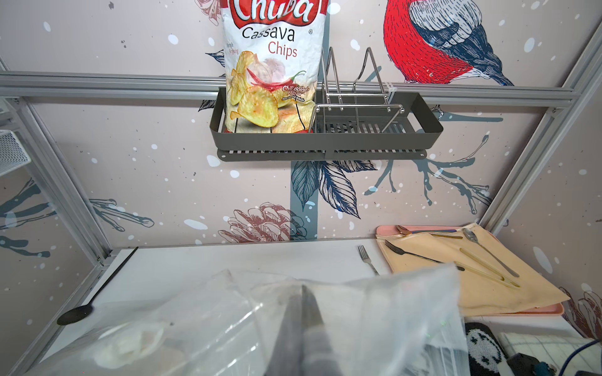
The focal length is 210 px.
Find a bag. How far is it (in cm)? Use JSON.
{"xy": [272, 30], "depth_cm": 29.3}
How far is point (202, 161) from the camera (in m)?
0.540
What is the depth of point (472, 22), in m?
0.433
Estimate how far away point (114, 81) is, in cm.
39.9
